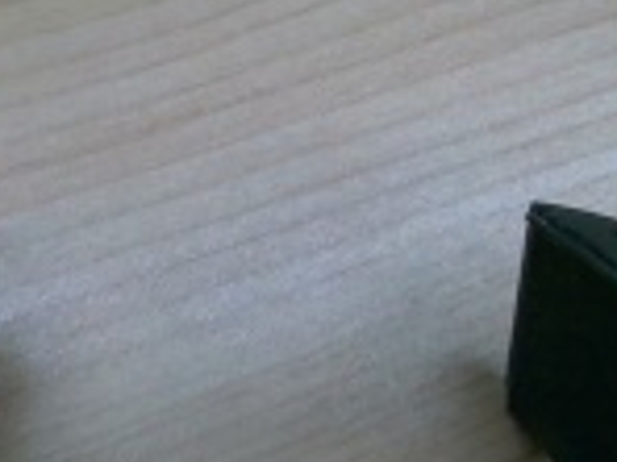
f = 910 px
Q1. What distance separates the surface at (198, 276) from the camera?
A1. The camera is 0.12 meters from the surface at (198, 276).

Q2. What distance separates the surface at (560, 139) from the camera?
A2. The camera is 0.13 meters from the surface at (560, 139).

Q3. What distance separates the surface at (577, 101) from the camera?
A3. The camera is 0.14 meters from the surface at (577, 101).

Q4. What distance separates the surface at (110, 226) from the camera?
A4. The camera is 0.12 meters from the surface at (110, 226).

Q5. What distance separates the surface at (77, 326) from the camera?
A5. The camera is 0.11 meters from the surface at (77, 326).

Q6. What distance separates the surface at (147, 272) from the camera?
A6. The camera is 0.11 meters from the surface at (147, 272).

